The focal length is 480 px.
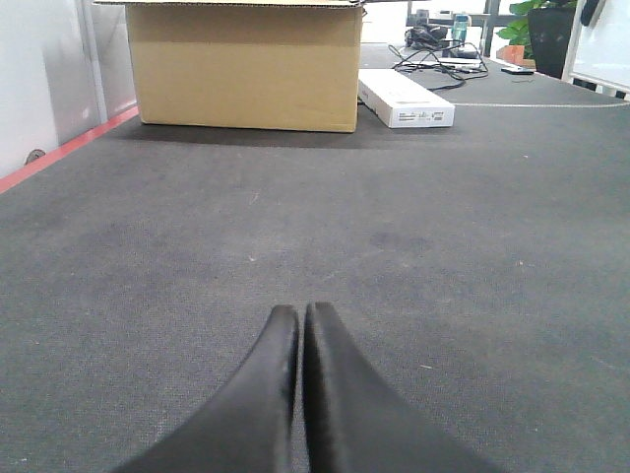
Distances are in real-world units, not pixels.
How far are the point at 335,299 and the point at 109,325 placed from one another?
0.191 meters

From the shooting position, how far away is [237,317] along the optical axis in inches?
16.23

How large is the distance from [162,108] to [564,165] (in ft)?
2.495

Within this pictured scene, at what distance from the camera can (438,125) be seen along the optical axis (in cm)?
104.8

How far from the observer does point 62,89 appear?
38.42 inches

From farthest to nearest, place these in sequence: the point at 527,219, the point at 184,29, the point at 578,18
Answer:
the point at 578,18
the point at 184,29
the point at 527,219

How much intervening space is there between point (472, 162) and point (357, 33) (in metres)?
0.314

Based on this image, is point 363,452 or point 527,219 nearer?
point 363,452

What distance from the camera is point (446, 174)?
2.524ft

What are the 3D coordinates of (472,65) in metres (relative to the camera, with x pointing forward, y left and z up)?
(2.032, -0.693, 0.621)

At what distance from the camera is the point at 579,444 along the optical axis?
0.982 feet

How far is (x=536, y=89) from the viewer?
1.523 m

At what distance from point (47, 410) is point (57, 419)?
0.040 ft

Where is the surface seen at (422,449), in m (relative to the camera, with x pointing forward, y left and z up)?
(0.063, -0.015, -0.030)

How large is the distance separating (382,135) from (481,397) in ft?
2.351

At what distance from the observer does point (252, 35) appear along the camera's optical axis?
92.8cm

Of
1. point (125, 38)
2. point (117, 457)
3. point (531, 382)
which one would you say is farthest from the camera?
point (125, 38)

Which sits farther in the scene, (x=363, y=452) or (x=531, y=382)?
(x=531, y=382)

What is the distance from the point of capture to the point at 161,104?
3.293ft

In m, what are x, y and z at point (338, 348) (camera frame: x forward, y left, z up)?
(0.094, -0.006, -0.025)

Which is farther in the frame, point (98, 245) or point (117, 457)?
point (98, 245)

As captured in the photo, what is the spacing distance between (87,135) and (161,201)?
0.500 metres

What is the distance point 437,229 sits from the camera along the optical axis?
0.581 m
